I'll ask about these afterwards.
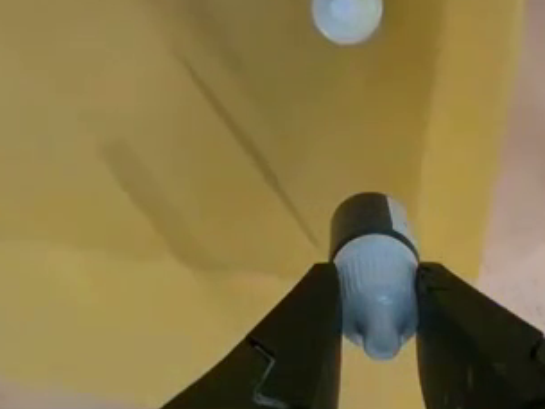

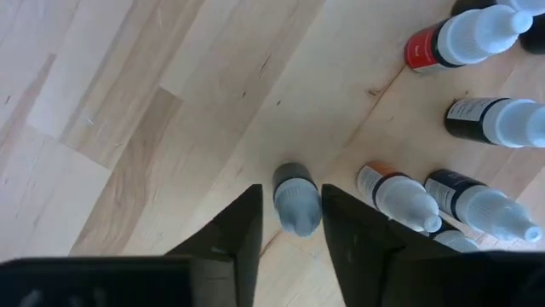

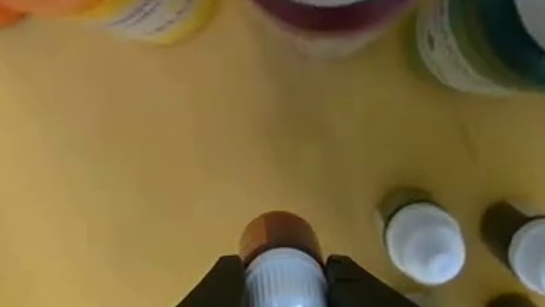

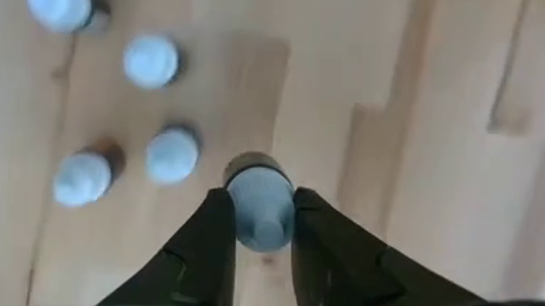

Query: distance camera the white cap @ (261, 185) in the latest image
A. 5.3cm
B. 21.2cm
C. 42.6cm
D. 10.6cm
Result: D.
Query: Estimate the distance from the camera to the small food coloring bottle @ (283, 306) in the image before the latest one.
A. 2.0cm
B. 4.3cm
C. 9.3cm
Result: C.
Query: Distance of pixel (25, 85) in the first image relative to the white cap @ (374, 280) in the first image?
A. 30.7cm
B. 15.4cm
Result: B.
